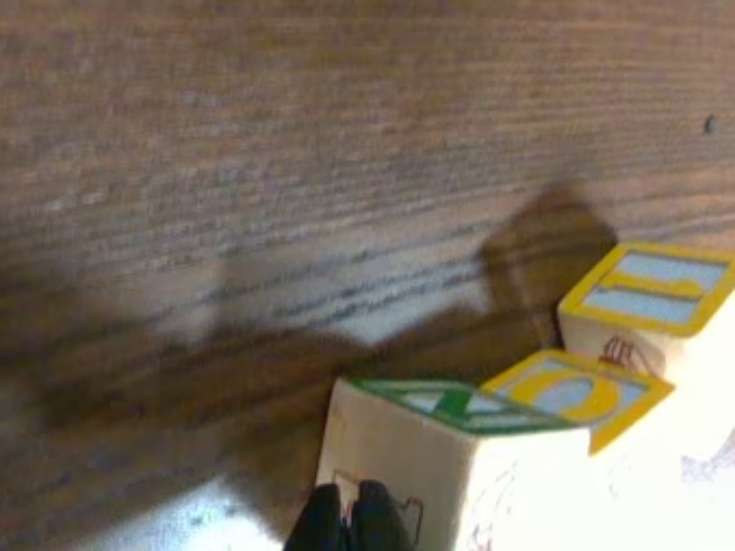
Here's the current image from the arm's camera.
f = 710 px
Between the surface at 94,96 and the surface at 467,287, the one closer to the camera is the surface at 94,96.
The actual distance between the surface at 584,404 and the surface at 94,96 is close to 94 mm.
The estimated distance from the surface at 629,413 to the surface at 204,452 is 71 mm.
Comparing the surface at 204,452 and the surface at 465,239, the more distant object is the surface at 465,239.
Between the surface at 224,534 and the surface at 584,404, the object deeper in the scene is the surface at 584,404.
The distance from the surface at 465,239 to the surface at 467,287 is 9 mm.
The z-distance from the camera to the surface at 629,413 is 121 mm.
